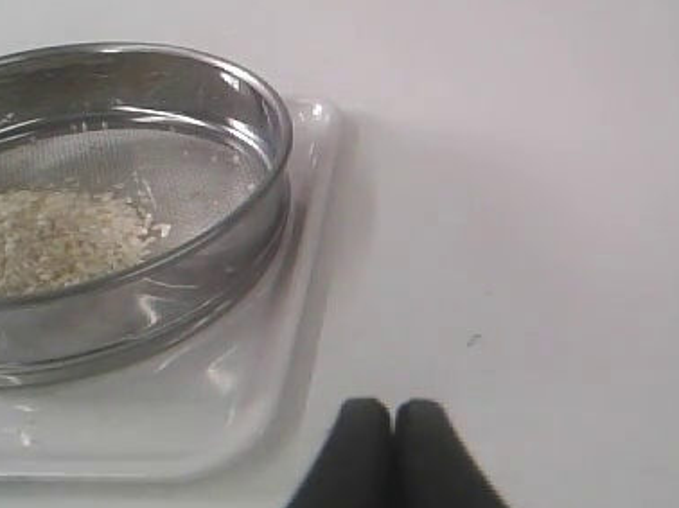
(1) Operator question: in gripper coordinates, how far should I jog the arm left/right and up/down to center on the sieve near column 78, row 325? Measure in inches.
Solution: 4 inches left and 3 inches down
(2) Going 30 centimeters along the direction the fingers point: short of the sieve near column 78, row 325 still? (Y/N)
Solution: N
